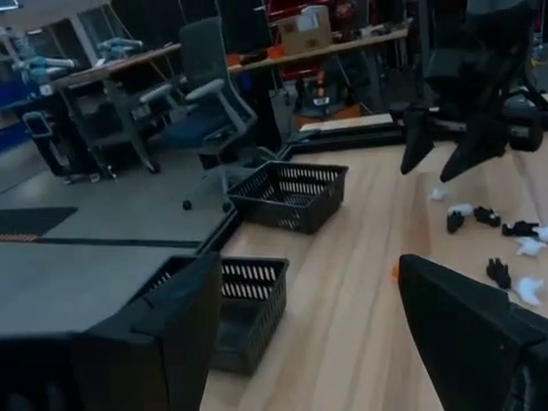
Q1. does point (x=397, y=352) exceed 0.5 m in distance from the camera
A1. no

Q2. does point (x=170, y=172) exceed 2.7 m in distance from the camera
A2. yes

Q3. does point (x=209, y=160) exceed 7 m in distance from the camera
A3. no

